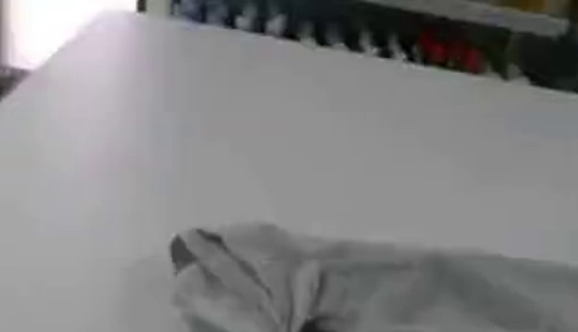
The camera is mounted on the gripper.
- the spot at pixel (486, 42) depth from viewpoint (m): 1.576
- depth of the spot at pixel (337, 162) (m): 0.403
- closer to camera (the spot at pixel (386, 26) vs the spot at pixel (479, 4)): spot at pixel (479, 4)
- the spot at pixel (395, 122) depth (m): 0.483
